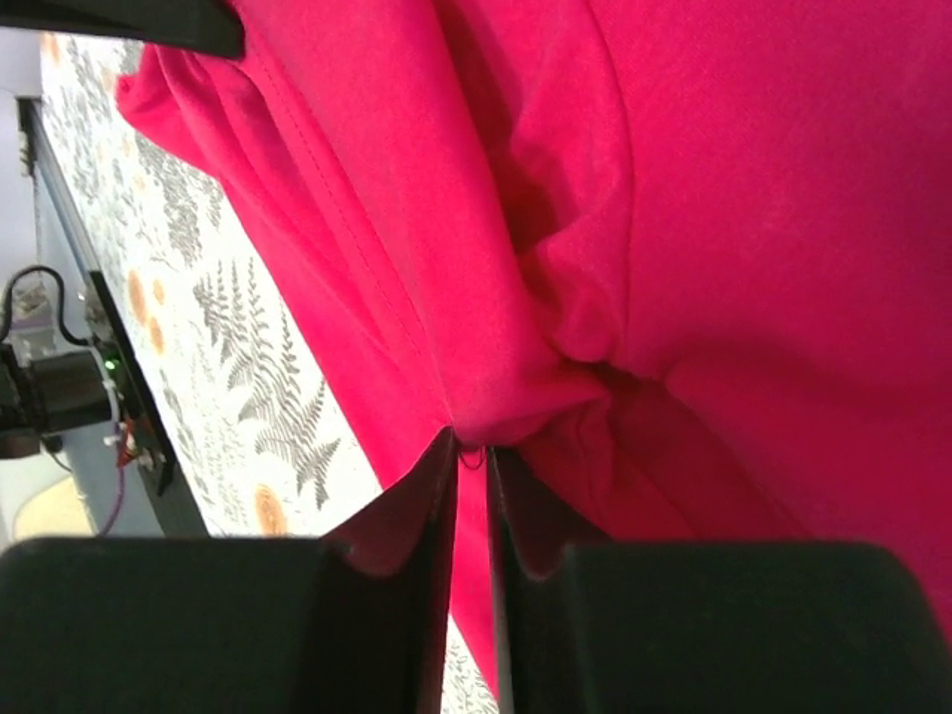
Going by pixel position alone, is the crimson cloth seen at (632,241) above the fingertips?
yes
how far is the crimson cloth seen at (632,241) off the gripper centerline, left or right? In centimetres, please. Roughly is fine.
3 centimetres right
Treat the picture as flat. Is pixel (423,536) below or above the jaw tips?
below
